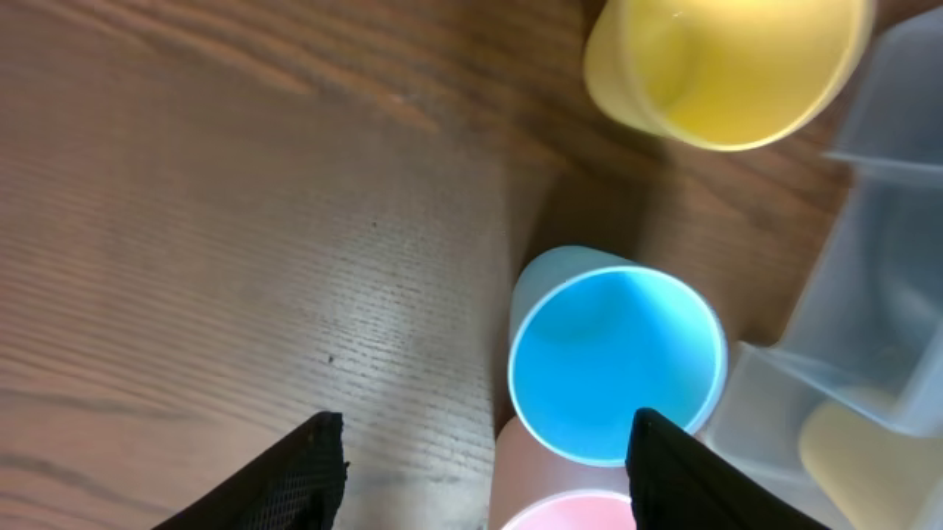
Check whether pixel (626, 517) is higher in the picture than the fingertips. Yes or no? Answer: No.
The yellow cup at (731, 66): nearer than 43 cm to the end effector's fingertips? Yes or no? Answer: Yes.
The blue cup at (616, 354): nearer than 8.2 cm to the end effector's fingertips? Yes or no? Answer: No.
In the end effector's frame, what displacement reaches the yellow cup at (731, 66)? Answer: Right: 10.7 cm, then up: 6.0 cm, then forward: 14.2 cm.
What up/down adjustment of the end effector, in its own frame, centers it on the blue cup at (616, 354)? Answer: Down: 6.6 cm.
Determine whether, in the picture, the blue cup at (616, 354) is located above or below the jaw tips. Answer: Above.
